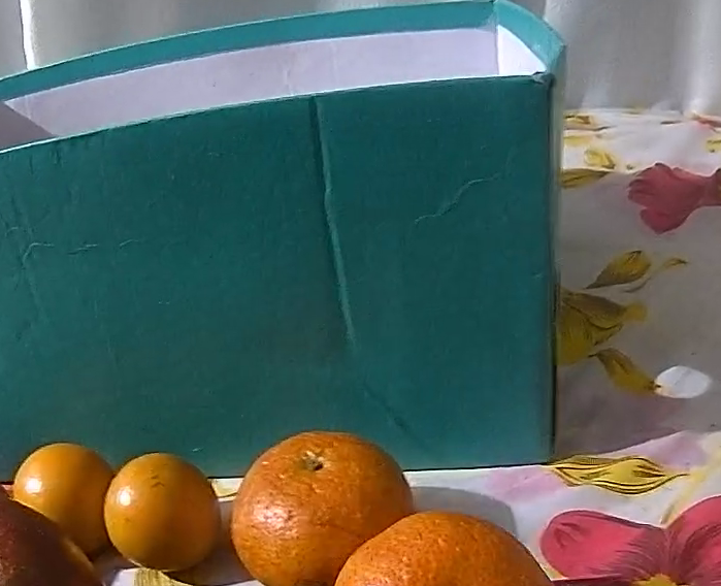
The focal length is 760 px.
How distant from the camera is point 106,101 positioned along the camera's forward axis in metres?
0.389

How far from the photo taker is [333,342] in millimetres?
201

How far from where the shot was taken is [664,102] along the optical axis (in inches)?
20.37

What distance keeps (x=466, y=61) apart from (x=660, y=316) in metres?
0.160

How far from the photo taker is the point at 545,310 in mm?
194

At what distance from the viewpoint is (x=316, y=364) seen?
0.205m

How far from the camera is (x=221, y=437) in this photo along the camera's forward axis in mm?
219

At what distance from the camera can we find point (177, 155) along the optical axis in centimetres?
18.1

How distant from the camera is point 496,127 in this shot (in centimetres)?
17.4

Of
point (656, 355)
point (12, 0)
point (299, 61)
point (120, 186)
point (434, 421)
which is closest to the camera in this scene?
point (120, 186)

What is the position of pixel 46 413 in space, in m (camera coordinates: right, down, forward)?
(-0.097, 0.034, 0.221)

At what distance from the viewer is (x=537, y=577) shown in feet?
0.408

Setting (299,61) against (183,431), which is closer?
(183,431)

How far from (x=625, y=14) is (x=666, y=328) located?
305mm

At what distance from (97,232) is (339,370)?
74 mm

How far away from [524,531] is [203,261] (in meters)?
0.108

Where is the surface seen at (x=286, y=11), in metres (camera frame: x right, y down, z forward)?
(-0.053, -0.193, 0.501)

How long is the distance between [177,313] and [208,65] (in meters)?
0.217

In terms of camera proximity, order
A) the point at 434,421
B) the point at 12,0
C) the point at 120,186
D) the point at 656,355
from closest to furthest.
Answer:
the point at 120,186 → the point at 434,421 → the point at 656,355 → the point at 12,0

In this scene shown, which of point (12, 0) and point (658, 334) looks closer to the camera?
point (658, 334)

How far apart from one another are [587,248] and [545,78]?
182mm

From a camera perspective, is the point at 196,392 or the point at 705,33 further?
the point at 705,33

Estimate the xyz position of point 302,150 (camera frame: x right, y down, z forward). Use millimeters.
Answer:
(-14, -34, 179)
